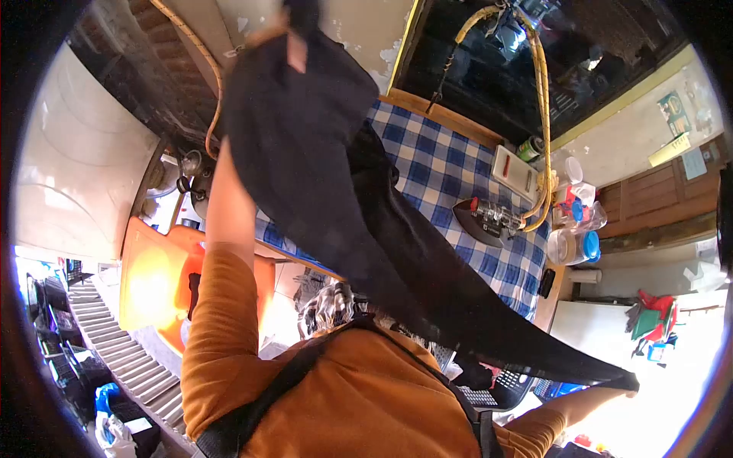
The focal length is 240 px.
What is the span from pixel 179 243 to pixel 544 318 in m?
1.357

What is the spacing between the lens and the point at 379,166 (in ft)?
1.981

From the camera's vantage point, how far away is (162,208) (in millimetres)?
1111

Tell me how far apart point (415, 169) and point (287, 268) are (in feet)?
3.151

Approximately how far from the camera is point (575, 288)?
1.458m

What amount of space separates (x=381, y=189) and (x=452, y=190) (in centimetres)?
22.4

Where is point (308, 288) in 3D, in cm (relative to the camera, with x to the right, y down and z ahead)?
(-37.2, 36.7, 121.4)

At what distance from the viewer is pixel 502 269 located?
2.128 ft

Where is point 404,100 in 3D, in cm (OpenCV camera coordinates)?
(9.9, -42.5, 74.5)

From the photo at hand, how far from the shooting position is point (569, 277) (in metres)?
1.509

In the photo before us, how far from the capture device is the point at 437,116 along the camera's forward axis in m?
0.715

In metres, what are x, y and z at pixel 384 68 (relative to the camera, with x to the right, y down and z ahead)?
(0.024, -0.458, 0.595)

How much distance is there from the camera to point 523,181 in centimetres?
69.6

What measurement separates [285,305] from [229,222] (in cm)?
99.3

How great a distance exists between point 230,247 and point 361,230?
1.094 feet

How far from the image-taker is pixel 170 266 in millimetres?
626

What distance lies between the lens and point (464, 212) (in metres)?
0.660

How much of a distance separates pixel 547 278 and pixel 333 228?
760 mm
